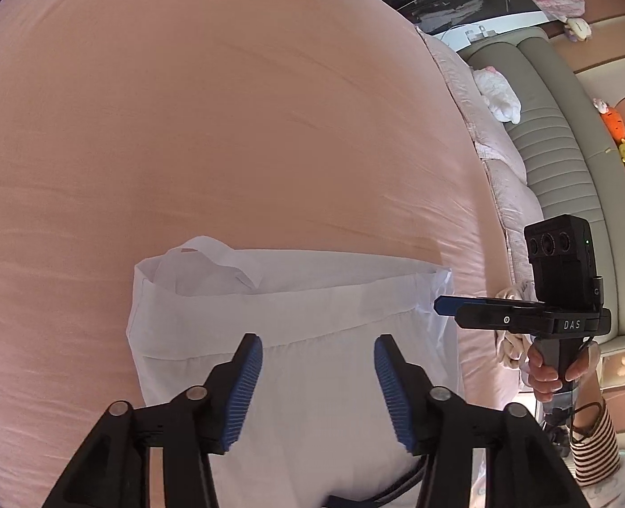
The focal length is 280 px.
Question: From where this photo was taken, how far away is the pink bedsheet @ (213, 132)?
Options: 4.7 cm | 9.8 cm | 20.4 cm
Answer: 20.4 cm

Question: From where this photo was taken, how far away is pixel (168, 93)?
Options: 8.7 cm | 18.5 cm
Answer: 18.5 cm

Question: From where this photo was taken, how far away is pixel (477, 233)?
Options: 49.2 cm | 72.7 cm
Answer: 49.2 cm

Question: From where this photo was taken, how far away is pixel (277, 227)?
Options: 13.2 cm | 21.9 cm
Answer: 21.9 cm

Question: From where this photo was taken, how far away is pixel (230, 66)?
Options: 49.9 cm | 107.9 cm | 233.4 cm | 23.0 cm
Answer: 23.0 cm

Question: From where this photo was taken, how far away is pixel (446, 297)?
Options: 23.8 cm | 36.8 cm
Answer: 23.8 cm

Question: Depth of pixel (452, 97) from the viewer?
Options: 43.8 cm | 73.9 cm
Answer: 73.9 cm

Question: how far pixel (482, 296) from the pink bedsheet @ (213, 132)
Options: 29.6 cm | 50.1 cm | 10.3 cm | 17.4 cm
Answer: 50.1 cm

